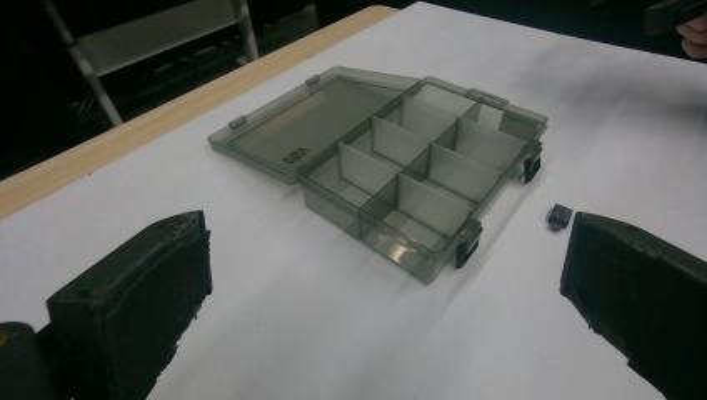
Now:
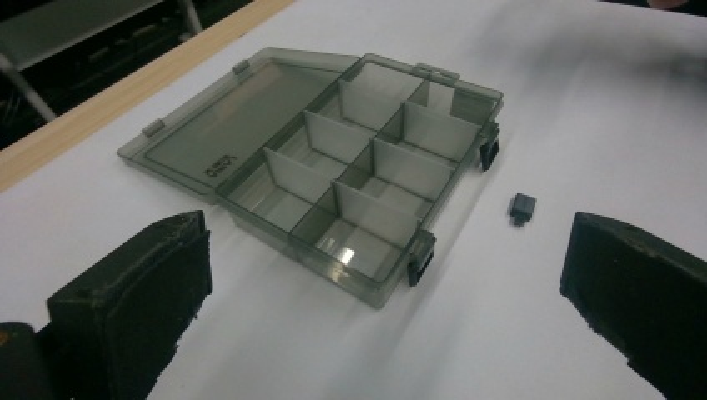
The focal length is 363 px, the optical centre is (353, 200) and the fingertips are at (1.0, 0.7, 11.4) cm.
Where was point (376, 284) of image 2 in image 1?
[432, 254]
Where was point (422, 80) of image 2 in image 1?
[475, 102]
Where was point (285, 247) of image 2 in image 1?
[352, 224]
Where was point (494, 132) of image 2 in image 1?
[538, 150]
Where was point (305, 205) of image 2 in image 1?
[366, 195]
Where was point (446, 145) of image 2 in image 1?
[493, 158]
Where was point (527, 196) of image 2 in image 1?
[564, 207]
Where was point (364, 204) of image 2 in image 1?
[422, 194]
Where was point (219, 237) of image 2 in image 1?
[288, 215]
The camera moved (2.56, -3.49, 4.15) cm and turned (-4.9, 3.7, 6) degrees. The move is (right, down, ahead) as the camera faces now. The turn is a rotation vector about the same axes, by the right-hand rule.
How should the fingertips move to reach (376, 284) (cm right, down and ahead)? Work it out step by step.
Match in image 1: (432, 254)
Lens distortion: small
With the camera's turn undone = (432, 254) rotated by (4.9, -3.7, -6) degrees = (411, 215)
Shift in y = 215 − 284 = -69 px
Pixels from centre = 215 − 200 = 15 px
Depth = (focal length × move down − pixels from centre × move ahead) / shift = (363 × (-3.49) − 15 × 4.15) / (-69) = (-1266.87 − 62.25) / (-69) = -1329.12 / (-69) = 19.3 cm
Right of the camera = (x − centre x) × depth / focal length = (376 − 353) × 19.3 / 363 = 1.2 cm
Down from the camera = (y − centre y) × depth / focal length = (284 − 200) × 19.3 / 363 = 4.5 cm
Offset = (right, down, depth) − fingertips = (1.2, 4.5, 19.3) − (1.0, 0.7, 11.4) = (0.2, 3.8, 7.9) cm
Would the fingertips close on that exact spot? no
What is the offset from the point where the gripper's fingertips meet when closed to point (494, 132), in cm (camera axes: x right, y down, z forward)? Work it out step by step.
Match in image 1: (538, 150)
Lens distortion: small
With the camera's turn undone = (538, 150) rotated by (4.9, -3.7, -6) degrees = (505, 102)
Shift in y = 102 − 132 = -30 px
Pixels from centre = 102 − 200 = -98 px
Depth = (focal length × move down − pixels from centre × move ahead) / shift = (363 × (-3.49) − (-98) × 4.15) / (-30) = (-1266.87 − (-406.7)) / (-30) = -860.17 / (-30) = 28.7 cm
Right of the camera = (x − centre x) × depth / focal length = (494 − 353) × 28.7 / 363 = 11.1 cm
Down from the camera = (y − centre y) × depth / focal length = (132 − 200) × 28.7 / 363 = -5.4 cm
Offset = (right, down, depth) − fingertips = (11.1, -5.4, 28.7) − (1.0, 0.7, 11.4) = (10.1, -6.1, 17.3) cm
Would the fingertips close on that exact spot? no
